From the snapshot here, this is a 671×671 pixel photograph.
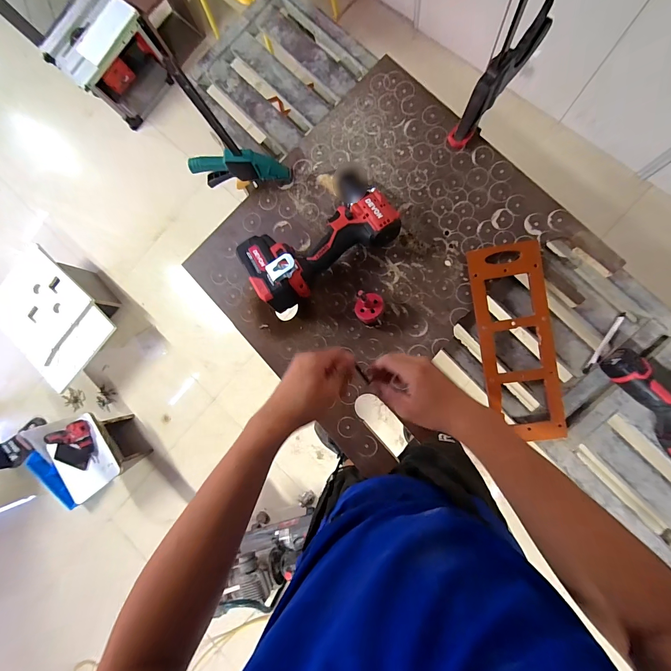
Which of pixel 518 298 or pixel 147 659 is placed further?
pixel 518 298

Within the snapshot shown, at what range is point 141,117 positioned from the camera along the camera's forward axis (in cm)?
176.6

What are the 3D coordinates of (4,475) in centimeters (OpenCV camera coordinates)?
(-174.7, 73.9, 170.7)

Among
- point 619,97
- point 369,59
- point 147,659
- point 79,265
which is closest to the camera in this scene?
point 147,659

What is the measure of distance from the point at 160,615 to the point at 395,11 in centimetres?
224.1

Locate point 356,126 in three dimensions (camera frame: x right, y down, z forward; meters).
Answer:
(0.037, -0.381, 0.589)

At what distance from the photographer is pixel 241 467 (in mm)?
346

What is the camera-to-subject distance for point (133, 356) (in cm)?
166.7

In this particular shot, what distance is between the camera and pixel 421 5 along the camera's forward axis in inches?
56.08

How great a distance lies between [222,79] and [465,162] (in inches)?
20.30

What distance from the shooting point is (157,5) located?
1643 millimetres

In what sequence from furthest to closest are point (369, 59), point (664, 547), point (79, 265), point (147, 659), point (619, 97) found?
point (79, 265), point (619, 97), point (369, 59), point (664, 547), point (147, 659)

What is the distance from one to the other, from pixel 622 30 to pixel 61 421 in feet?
8.956

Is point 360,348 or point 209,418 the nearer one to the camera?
point 360,348

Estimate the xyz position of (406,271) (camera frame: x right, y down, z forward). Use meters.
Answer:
(0.123, -0.110, 0.560)

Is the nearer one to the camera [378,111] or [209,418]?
[378,111]

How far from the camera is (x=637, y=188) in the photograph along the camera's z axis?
1.416 m

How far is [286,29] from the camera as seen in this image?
2.091ft

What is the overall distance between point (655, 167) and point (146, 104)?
2417 mm

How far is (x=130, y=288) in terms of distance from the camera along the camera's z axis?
1.698 m

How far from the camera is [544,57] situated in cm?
123.3

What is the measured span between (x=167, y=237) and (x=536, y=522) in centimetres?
190.6

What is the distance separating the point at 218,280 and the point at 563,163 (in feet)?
5.608
